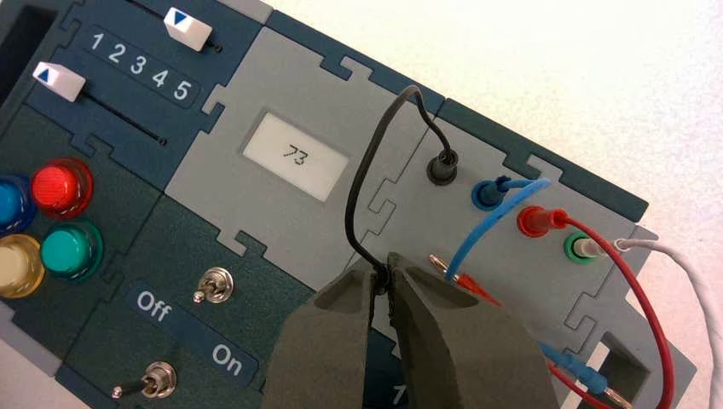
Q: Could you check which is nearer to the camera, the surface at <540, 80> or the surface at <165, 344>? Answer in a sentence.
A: The surface at <165, 344> is closer to the camera.
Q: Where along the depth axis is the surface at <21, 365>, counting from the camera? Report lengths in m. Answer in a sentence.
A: That's 0.281 m.
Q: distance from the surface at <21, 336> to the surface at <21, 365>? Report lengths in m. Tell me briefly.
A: ~0.140 m
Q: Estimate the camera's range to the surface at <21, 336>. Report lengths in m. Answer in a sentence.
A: It's 0.187 m away.
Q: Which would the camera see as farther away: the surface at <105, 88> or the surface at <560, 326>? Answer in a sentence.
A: The surface at <105, 88> is deeper.
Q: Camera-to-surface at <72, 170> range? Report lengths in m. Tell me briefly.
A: Around 0.186 m.
